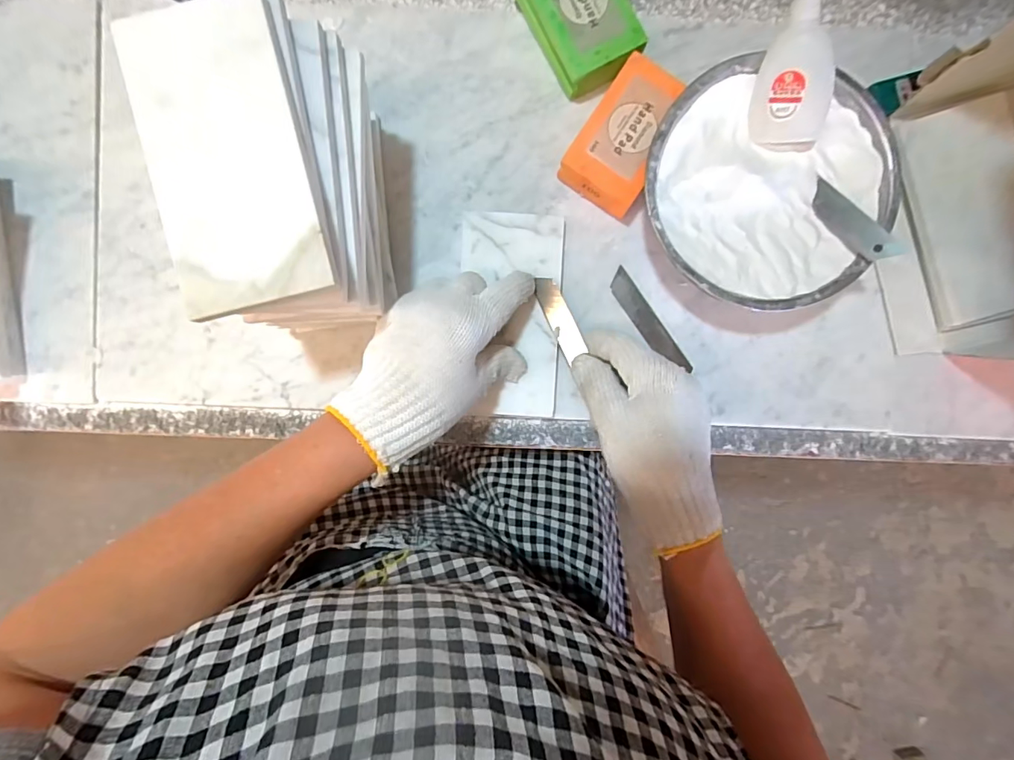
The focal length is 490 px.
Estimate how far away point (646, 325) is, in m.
0.369
